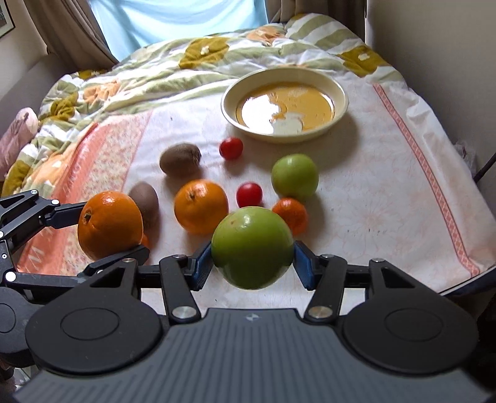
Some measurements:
Of the cream plate and the green apple located at column 252, row 242, the one nearer the lens is the green apple.
A gripper closing on the green apple located at column 252, row 242 needs an opening of about 0.05 metres.
Taking depth into account, the green apple located at column 252, row 242 and the cream plate located at column 247, row 84 are 0.35 metres apart.
